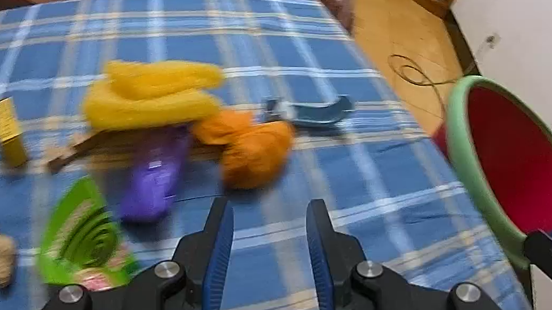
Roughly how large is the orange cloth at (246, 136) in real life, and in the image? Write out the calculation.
Actual size ~ 6.3 cm
Edge pixels: (228, 107), (274, 180)
Size in pixels = sqrt((274 - 228)**2 + (180 - 107)**2) = 86 px
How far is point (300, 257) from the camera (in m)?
0.189
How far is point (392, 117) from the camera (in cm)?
30.0
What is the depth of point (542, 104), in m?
0.941
